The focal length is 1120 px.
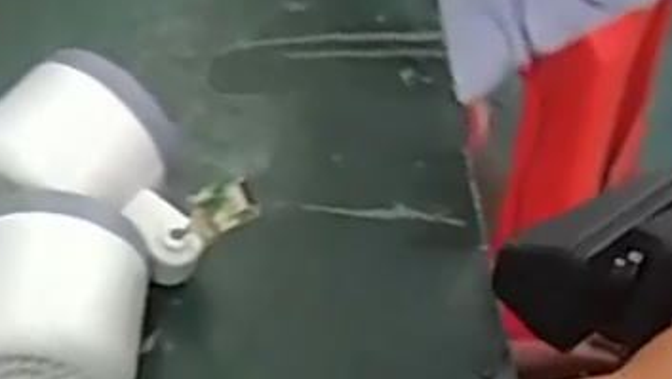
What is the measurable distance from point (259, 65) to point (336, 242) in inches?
3.41

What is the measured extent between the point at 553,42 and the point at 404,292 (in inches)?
17.10

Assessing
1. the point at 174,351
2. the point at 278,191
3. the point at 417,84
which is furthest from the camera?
the point at 417,84

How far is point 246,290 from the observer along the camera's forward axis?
1.404ft

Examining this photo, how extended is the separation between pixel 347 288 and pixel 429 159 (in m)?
0.06

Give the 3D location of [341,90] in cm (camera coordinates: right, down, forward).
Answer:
(0.2, -3.9, 44.6)

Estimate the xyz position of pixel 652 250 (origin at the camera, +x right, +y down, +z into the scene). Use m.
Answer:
(0.084, 0.017, 0.306)

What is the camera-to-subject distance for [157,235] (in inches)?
14.60

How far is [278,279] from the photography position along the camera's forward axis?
1.392 feet

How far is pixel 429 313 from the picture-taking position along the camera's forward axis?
418 mm

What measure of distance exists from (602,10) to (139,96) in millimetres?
512

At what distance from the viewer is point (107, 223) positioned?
33.7 centimetres

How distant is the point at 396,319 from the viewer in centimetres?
42.3

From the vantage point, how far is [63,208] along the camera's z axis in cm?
33.2

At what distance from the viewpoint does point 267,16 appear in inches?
18.55

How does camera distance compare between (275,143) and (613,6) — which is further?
(613,6)

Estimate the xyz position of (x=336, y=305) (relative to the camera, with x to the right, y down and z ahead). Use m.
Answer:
(0.000, 0.044, 0.427)

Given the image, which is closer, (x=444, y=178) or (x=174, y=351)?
(x=174, y=351)

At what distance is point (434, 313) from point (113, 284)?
0.447ft

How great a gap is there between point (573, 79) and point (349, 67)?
1.644 feet

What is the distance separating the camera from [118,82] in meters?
0.37

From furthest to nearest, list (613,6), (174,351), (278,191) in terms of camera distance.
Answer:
(613,6)
(278,191)
(174,351)

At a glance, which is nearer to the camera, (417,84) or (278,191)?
(278,191)
